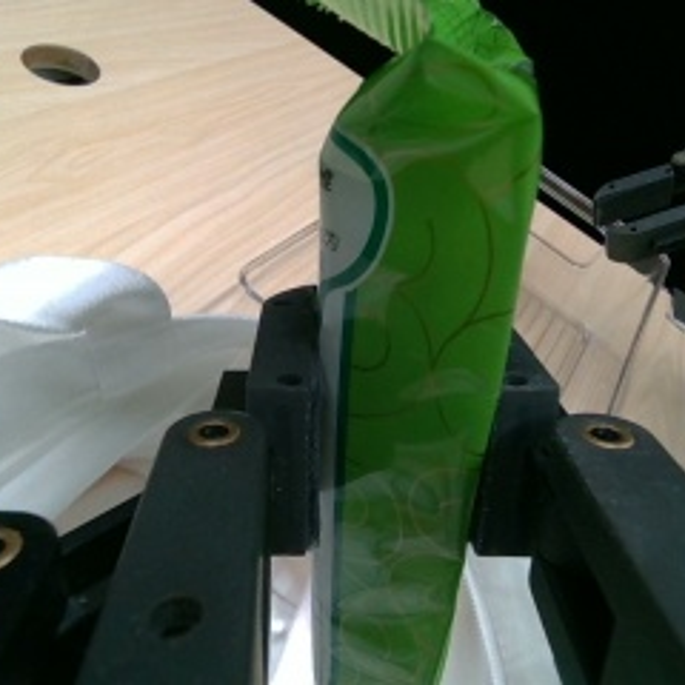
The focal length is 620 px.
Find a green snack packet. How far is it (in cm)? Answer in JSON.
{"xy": [432, 144], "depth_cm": 6.5}
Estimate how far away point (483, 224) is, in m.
0.07
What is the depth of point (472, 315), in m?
0.07
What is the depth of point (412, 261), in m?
0.07
